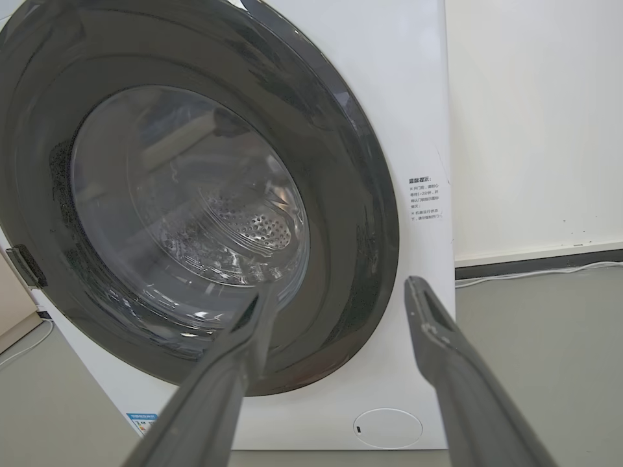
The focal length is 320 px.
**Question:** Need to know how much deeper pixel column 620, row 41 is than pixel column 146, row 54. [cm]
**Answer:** 23.4 cm

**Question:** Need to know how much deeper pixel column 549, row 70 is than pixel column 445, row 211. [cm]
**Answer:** 25.6 cm

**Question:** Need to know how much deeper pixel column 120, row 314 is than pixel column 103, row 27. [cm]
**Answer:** 18.3 cm

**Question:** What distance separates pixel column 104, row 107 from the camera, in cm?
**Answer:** 30.9 cm

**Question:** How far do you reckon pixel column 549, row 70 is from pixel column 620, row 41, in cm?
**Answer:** 12.4 cm

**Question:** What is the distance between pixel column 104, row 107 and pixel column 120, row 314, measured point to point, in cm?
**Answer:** 26.9 cm

